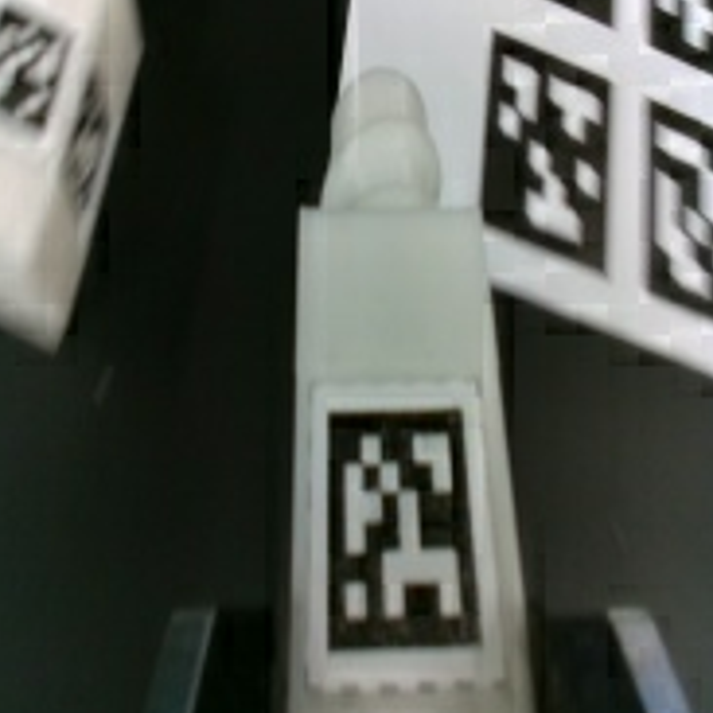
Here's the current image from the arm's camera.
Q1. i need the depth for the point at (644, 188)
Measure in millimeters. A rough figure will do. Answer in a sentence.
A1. I'd say 224mm.

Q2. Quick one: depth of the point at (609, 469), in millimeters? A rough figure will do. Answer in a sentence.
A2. The camera is 201mm from the point at (609, 469).

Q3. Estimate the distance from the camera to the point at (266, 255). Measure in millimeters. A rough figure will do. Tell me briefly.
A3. 196mm, roughly.

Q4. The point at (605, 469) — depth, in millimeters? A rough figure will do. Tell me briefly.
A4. 200mm, roughly.

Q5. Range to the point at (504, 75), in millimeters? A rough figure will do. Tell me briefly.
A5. Roughly 223mm.

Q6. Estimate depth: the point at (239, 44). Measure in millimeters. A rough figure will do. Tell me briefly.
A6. Around 208mm.

